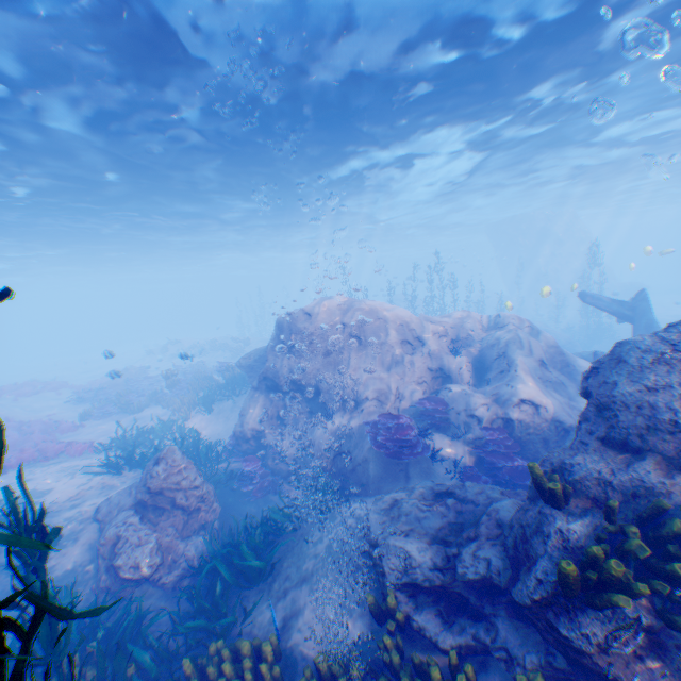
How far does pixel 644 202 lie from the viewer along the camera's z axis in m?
44.8

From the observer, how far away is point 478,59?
1107cm

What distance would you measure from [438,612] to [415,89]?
49.6 feet

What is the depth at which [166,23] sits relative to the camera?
8328 mm

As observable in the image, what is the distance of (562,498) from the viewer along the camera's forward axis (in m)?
4.64

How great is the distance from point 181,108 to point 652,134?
25.4 metres

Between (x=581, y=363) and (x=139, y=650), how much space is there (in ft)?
51.5

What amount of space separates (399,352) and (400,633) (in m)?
8.22

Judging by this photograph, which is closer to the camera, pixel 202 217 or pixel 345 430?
pixel 345 430

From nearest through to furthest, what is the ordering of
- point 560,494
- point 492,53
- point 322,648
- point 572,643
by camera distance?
point 572,643
point 560,494
point 322,648
point 492,53

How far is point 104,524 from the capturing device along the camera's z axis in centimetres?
926

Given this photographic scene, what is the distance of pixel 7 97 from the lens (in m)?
10.3

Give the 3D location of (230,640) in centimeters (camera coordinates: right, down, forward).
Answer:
(-191, 520, 591)

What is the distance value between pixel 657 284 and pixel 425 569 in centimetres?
8781

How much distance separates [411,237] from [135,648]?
176ft

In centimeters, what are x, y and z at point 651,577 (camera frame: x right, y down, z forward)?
(350, 266, 383)

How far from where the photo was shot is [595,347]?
29016mm

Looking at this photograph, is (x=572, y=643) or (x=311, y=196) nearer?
(x=572, y=643)

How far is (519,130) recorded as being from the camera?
672 inches

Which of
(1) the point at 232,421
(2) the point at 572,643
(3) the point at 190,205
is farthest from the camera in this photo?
(3) the point at 190,205

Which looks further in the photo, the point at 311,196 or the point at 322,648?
the point at 311,196

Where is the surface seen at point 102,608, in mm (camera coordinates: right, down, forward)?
(-1064, 1197, 1523)

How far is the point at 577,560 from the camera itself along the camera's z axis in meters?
4.01
